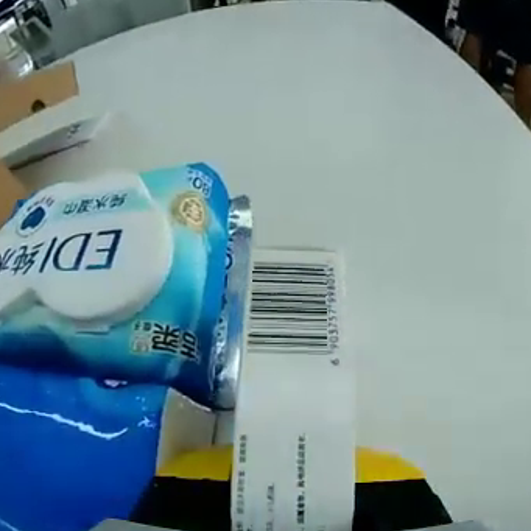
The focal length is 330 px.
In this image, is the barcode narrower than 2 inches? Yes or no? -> yes
